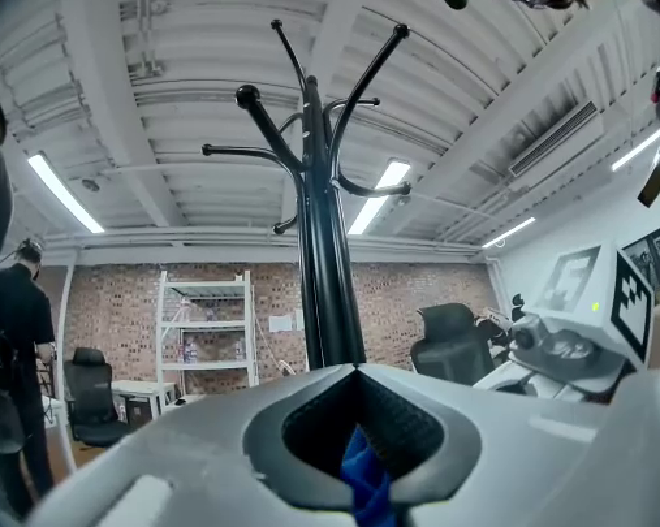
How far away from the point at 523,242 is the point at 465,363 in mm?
5065

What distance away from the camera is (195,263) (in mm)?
2591

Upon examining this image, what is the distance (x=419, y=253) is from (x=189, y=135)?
416.1cm

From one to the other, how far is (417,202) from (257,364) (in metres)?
3.18

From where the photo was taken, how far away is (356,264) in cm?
338.6

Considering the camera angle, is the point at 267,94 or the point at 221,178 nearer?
the point at 267,94

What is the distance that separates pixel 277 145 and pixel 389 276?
3585mm

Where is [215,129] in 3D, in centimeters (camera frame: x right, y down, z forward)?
(-107.5, -122.0, 150.3)

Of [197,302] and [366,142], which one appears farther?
[197,302]

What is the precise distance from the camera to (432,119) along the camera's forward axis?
1565 millimetres

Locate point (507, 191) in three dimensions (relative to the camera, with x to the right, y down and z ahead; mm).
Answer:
(2810, -1195, 2323)

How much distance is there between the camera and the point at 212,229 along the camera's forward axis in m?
2.33

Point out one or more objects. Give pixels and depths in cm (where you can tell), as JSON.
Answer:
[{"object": "pole", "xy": [327, 277], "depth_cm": 17.6}, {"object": "cloth", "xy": [369, 489]}]

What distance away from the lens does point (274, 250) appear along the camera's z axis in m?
3.00

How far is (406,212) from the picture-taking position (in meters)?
2.88

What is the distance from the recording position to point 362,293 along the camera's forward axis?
3220 millimetres

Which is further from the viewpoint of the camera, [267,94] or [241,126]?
[241,126]

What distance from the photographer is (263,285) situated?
2761mm
